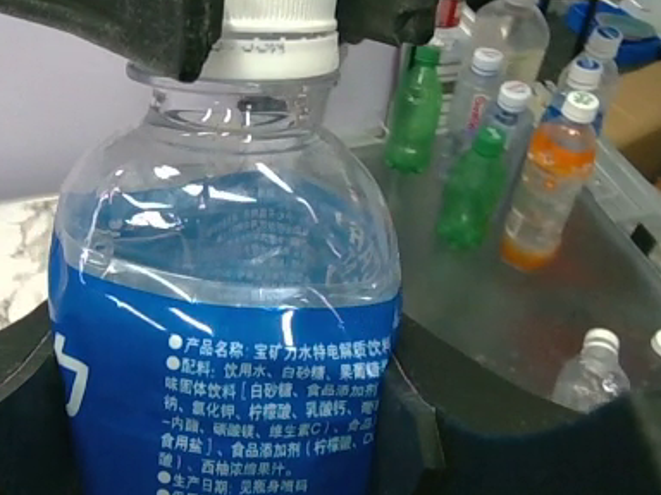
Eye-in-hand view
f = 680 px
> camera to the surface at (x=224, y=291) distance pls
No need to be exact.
The camera is 0.09 meters from the surface at (x=224, y=291).
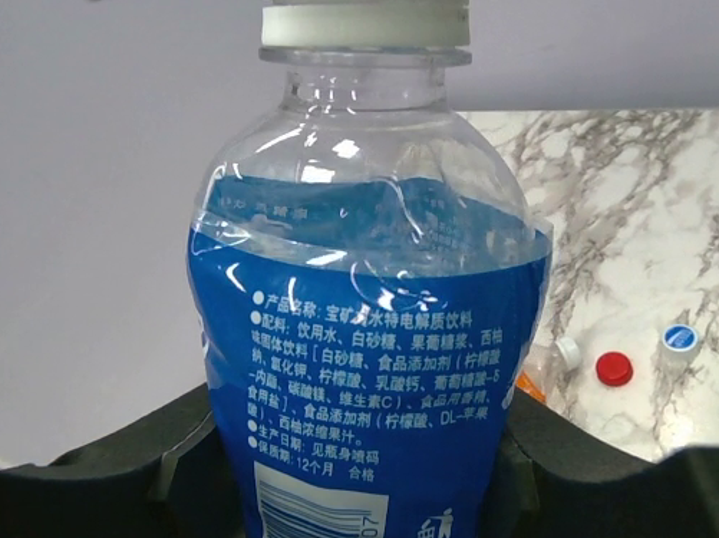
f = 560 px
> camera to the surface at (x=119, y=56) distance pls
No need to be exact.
The camera is 0.61 meters from the surface at (x=119, y=56).
